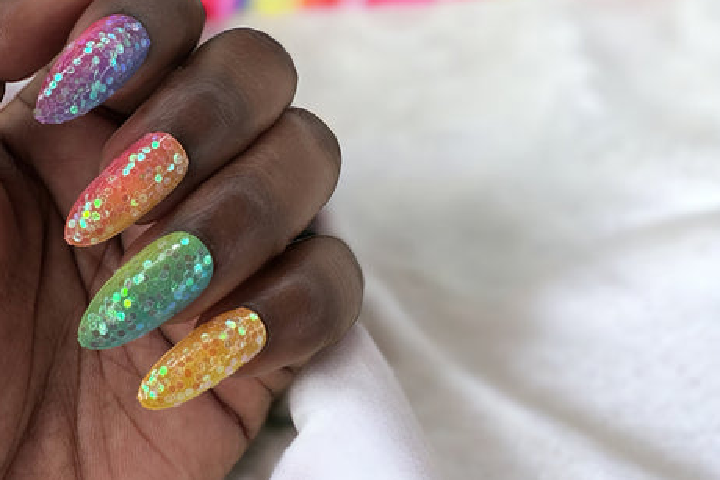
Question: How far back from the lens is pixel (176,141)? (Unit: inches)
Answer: roughly 10.6 inches

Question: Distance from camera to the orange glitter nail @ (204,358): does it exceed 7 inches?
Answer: yes

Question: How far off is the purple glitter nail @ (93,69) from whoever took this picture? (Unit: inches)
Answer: roughly 10.6 inches

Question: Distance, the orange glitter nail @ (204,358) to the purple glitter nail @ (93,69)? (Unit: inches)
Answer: roughly 2.0 inches

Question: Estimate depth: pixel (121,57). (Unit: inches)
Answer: roughly 10.7 inches

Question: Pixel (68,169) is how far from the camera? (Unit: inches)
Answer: roughly 12.0 inches

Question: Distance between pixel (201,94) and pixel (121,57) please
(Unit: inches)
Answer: roughly 0.6 inches

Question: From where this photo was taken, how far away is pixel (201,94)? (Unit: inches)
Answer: roughly 10.8 inches

